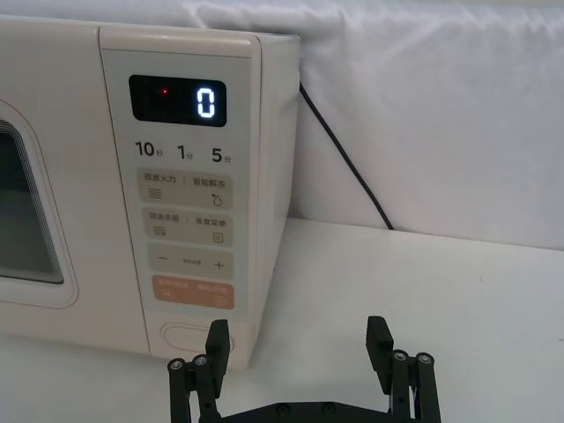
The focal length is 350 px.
Question: Figure out whether the button @ (x=185, y=337) or point (x=256, y=240) is nearer the camera. Reply in plain English.
Answer: Point (x=256, y=240) and the button @ (x=185, y=337) differ in depth, and the closer of them is point (x=256, y=240).

Question: Please tell me the depth of point (x=368, y=125) as seen from the camera. Reply in plain English.
Answer: The camera depth at point (x=368, y=125) is 45.7 centimeters.

Question: What's the range from the camera to point (x=59, y=372)? Reply in plain English.
Answer: Point (x=59, y=372) sits 28.3 centimeters from the camera.

Question: How far does point (x=191, y=104) lie from the point of view of this shot? Reply in plain English.
Answer: The distance between the lens and point (x=191, y=104) is 18.3 centimeters.

Question: Between the button @ (x=185, y=337) and point (x=256, y=240), what's the distance? Reply in plain English.
Answer: The segment joining the button @ (x=185, y=337) and point (x=256, y=240) has a length of 10.5 centimeters.

Question: From the camera, how far is point (x=256, y=394)? Reply in plain English.
Answer: Along the camera's viewing axis, point (x=256, y=394) is 27.8 centimeters out.

